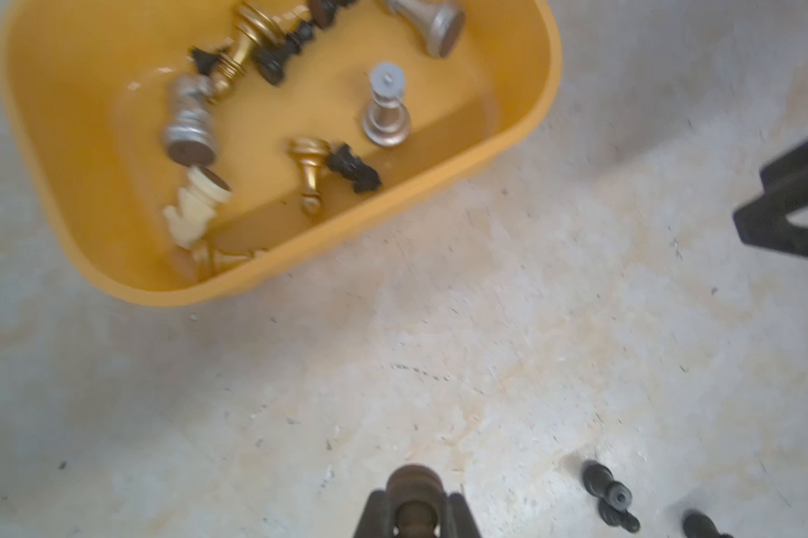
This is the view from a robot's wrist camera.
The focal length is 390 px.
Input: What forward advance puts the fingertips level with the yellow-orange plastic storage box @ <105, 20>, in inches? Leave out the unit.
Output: 7.1
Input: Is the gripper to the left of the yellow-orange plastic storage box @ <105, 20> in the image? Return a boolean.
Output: false
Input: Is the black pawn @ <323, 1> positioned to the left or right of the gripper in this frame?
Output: left
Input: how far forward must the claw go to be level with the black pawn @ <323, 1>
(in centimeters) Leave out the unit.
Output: 21.9
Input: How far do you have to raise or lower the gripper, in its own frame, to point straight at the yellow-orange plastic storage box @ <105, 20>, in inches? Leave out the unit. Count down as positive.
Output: -4.3
